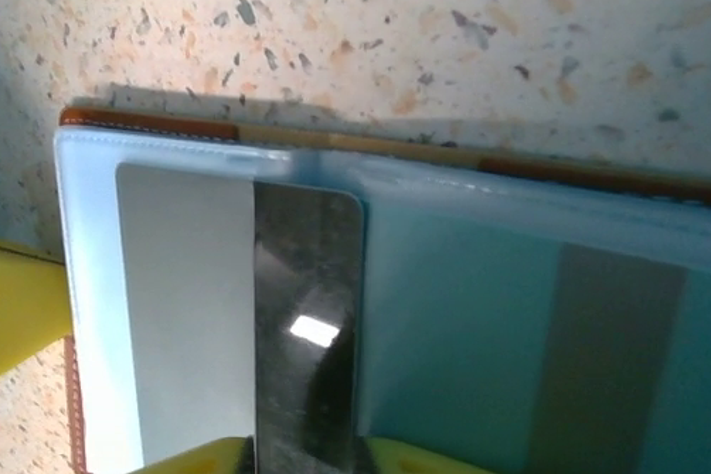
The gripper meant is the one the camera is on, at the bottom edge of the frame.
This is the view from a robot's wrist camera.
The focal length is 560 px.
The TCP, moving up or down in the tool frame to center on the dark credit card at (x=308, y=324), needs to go 21 millimetres up.
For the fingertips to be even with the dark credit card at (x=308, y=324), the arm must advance 10 millimetres.
